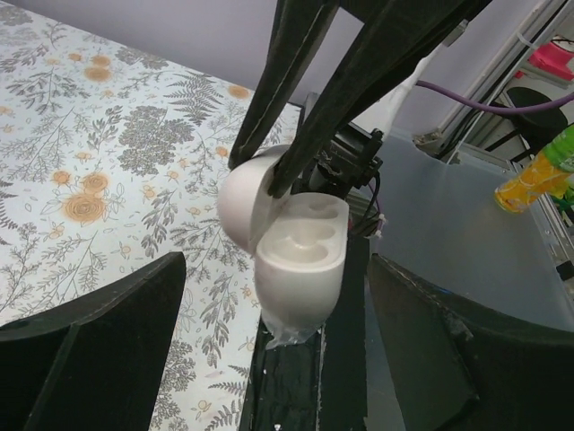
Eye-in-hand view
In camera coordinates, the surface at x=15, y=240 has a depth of 37cm.
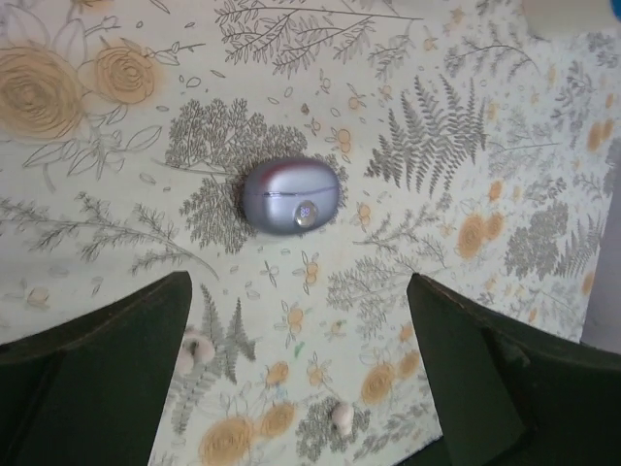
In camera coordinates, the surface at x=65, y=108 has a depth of 17cm.
